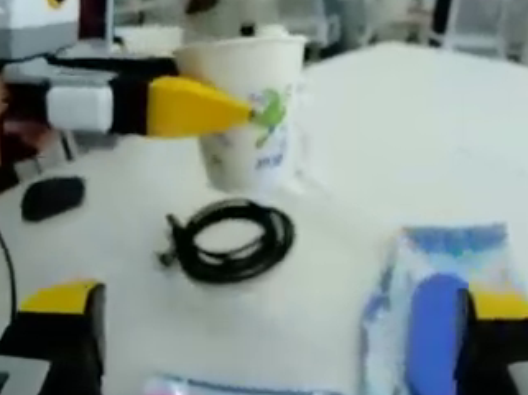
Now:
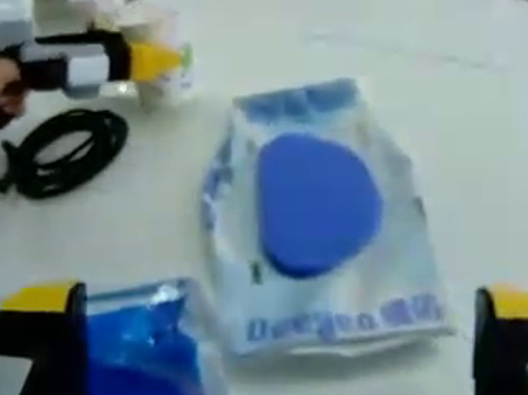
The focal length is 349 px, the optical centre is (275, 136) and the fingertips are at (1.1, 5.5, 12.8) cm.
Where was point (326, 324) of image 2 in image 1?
out of view
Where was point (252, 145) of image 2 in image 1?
[410, 279]
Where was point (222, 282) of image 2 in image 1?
out of view
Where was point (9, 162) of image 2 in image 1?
[172, 236]
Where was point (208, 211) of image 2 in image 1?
[365, 335]
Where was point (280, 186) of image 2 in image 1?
[427, 321]
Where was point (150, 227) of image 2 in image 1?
[311, 339]
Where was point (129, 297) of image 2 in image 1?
out of view
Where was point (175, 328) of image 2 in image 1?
out of view
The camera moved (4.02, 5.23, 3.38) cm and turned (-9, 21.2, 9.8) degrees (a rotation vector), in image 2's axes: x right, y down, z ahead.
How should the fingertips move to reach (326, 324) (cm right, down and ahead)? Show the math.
Match in image 1: out of view, so can't triangulate
Depth ≈ 13.1 cm
Right of the camera ≈ 2.2 cm
Down from the camera ≈ 7.9 cm
Offset = (right, down, depth) - fingertips = (2.2, 7.9, 13.1) - (1.1, 5.5, 12.8) = (1.1, 2.4, 0.3) cm
Would closing now pinch that exact spot? no
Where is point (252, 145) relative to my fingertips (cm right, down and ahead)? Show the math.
Match in image 1: (410, 279)
Lens distortion: too large to triangulate
Depth ≈ 25.4 cm
Right of the camera = (x - centre x) × depth / focal length = (252 - 275) × 25.4 / 349 = -1.7 cm
Down from the camera = (y - centre y) × depth / focal length = (145 - 136) × 25.4 / 349 = 0.7 cm
Offset = (right, down, depth) - fingertips = (-1.7, 0.7, 25.4) - (1.1, 5.5, 12.8) = (-2.8, -4.8, 12.6) cm
Would closing now pinch that exact spot? no
